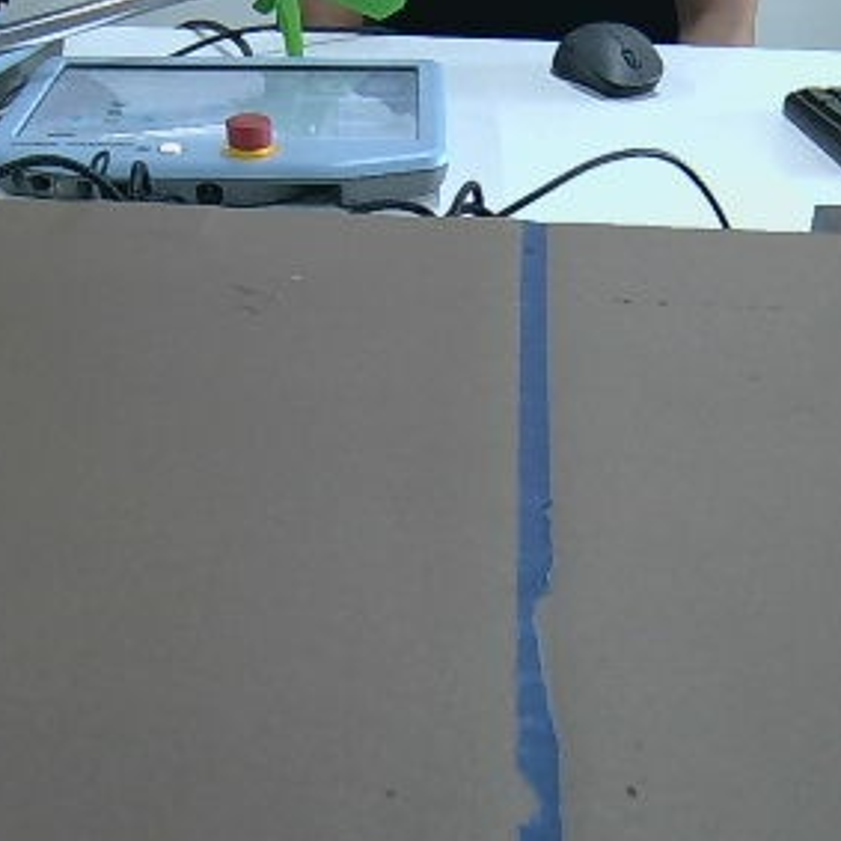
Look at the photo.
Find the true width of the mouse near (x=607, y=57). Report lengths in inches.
roughly 3.4 in
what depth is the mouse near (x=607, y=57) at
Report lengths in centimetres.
roughly 107.8 cm
